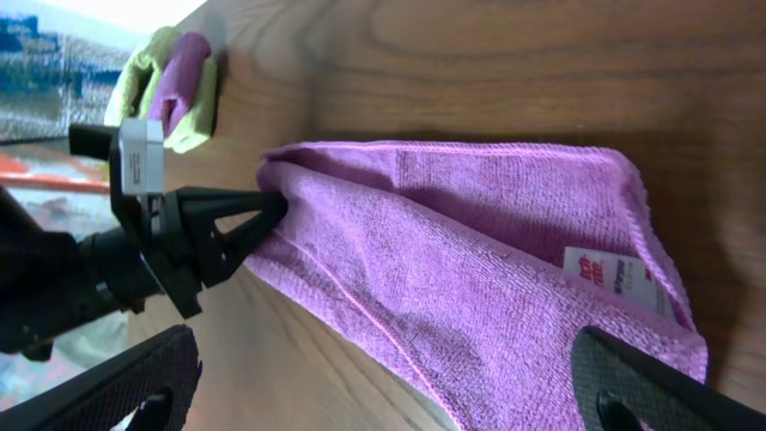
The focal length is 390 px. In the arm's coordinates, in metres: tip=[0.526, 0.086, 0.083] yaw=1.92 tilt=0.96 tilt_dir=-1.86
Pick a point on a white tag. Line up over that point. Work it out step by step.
White tag: pixel (618, 273)
Spot straight below the gripper: (531, 319)
Offset right in the picture ≈ 0.025 m
Offset up in the picture ≈ 0.018 m
Picture right, in the arm's axes = (cos(yaw), sin(yaw)) = (cos(1.92), sin(1.92)) = (-0.342, 0.940)
Picture up, in the arm's axes = (-sin(yaw), cos(yaw)) = (-0.940, -0.342)
Move = offset right * picture right + offset up * picture up = 0.025 * (-0.342, 0.940) + 0.018 * (-0.940, -0.342) = (-0.025, 0.017) m
Target = tip + move = (0.526, 0.086) + (-0.025, 0.017) = (0.501, 0.103) m
Distance to move = sqrt((-0.025)^2 + 0.017^2) = 0.030 m
Already lined up (within 0.02 m)? 0.030 >= 0.02, so no
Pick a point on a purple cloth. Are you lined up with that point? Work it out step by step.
Purple cloth: pixel (426, 229)
Spot straight below the gripper: (531, 319)
Offset right in the picture ≈ -0.051 m
Offset up in the picture ≈ 0.035 m
Picture right, in the arm's axes = (cos(yaw), sin(yaw)) = (cos(1.92), sin(1.92)) = (-0.342, 0.940)
Picture up, in the arm's axes = (-sin(yaw), cos(yaw)) = (-0.940, -0.342)
Move = offset right * picture right + offset up * picture up = -0.051 * (-0.342, 0.940) + 0.035 * (-0.940, -0.342) = (-0.015, -0.060) m
Target = tip + move = (0.526, 0.086) + (-0.015, -0.060) = (0.511, 0.026) m
Distance to move = sqrt((-0.015)^2 + (-0.060)^2) = 0.062 m
Lined up (within 0.02 m)? 0.062 >= 0.02, so no
